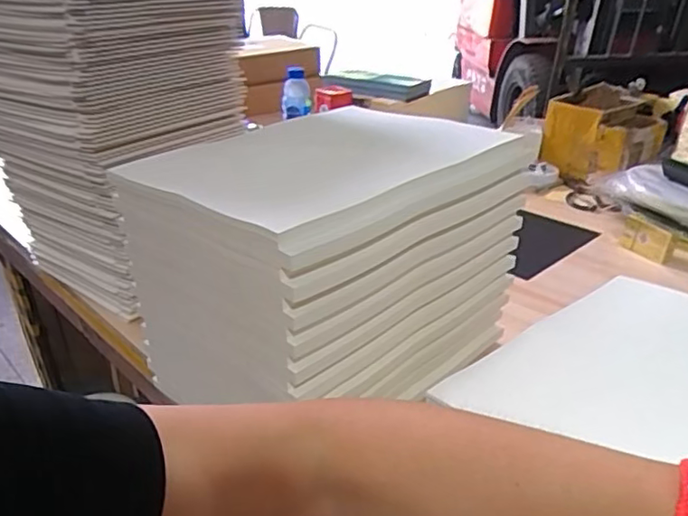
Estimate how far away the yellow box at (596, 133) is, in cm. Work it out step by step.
Edge pixels: (539, 152), (670, 110)
True size ≈ 30.4 cm
Apparent size = √((670 - 539)² + (152 - 110)²) = 138 px
Focal length ≈ 590 px
Distance from the camera = focal length × true size / apparent size = 590 × 30.4 / 138 = 130.0 cm
